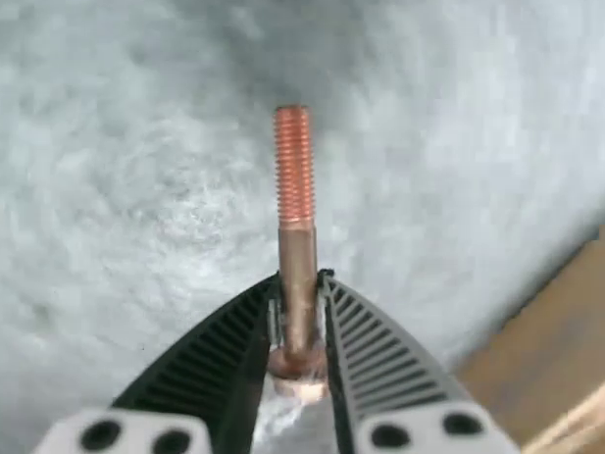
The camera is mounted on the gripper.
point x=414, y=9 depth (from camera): 15.3 centimetres
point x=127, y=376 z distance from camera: 18.0 centimetres
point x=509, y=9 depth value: 16.3 centimetres
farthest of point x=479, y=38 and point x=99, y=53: point x=479, y=38
